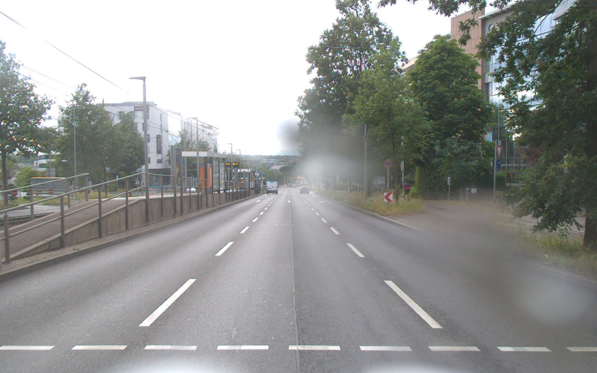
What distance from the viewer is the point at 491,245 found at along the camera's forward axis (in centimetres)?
1406

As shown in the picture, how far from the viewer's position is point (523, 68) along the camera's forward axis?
12039 millimetres

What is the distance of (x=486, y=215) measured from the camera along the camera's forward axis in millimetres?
27262

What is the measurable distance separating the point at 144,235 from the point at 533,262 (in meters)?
11.2

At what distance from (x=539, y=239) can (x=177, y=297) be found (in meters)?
8.62

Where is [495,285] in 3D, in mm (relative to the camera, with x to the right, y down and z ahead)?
(3195, 1528, 8413)

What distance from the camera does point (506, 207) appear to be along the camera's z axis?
12282mm

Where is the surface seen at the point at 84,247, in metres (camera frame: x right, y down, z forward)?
(-5.03, 1.36, 12.21)

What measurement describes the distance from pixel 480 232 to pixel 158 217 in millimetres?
12253

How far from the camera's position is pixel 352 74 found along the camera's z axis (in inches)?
1728

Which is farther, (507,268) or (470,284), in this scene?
(507,268)

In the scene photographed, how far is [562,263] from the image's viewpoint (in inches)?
386

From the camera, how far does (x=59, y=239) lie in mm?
11796

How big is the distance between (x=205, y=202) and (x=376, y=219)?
11.7 meters

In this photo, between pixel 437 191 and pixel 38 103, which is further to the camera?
pixel 38 103

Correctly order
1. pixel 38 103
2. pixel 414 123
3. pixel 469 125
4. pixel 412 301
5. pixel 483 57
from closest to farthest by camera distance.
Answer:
pixel 412 301, pixel 483 57, pixel 414 123, pixel 469 125, pixel 38 103

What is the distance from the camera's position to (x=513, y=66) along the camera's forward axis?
41.6ft

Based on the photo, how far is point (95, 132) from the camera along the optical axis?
67481 millimetres

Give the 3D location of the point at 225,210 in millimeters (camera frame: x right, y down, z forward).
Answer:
(-4583, 1446, 32546)

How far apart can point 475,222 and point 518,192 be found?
11.6 m

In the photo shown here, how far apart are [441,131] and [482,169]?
4.55m

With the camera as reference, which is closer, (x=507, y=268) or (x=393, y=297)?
(x=393, y=297)

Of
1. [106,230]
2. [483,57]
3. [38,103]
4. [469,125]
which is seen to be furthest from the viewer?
[38,103]
